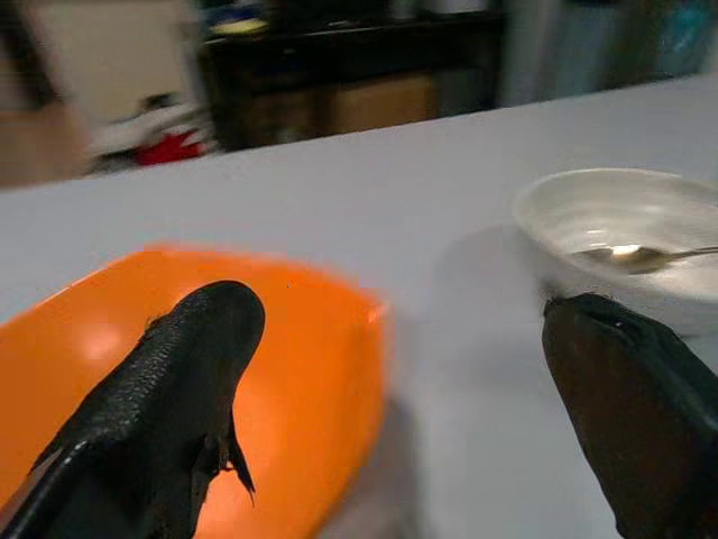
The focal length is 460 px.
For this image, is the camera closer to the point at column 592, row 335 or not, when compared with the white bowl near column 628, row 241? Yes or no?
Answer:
Yes
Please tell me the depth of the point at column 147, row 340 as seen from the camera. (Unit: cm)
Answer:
7.3 cm
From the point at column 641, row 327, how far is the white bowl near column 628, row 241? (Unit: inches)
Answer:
11.6 in
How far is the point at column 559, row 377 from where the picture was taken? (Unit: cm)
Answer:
9.6 cm
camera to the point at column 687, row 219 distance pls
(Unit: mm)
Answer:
313 mm
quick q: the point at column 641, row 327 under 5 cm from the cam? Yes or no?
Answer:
No
